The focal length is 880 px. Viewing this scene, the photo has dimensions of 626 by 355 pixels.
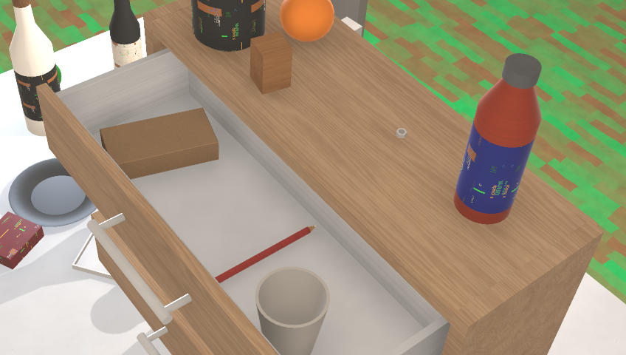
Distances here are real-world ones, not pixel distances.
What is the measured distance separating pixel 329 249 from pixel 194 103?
277 millimetres

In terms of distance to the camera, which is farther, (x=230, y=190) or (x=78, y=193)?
(x=78, y=193)

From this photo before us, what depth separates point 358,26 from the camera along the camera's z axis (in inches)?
68.24

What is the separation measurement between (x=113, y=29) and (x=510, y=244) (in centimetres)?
113.5

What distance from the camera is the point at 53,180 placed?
1631mm

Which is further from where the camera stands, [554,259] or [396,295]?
[396,295]

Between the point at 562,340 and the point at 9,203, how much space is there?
3.233ft

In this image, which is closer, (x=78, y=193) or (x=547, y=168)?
(x=78, y=193)

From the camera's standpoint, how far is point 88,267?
1.499m

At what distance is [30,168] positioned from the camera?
1.634 m

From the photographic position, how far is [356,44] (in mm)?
1006

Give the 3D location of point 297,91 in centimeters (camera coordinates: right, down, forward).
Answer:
(-1.7, -9.2, 94.2)

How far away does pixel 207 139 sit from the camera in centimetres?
100.3

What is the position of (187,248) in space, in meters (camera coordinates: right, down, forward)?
(-0.116, 0.065, 0.810)

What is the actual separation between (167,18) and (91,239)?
2.095 ft

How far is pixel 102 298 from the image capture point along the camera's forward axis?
146.1 centimetres

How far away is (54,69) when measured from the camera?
163.4cm
